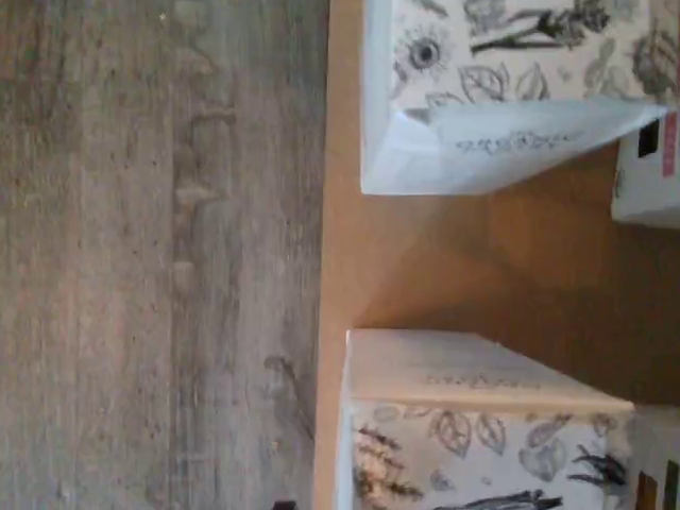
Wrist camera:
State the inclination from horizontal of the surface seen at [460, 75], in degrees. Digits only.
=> 10
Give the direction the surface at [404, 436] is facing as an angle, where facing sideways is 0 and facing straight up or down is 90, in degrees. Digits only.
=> 80
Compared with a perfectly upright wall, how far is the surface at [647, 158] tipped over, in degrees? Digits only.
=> 2
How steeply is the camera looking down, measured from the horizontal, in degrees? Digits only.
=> 89
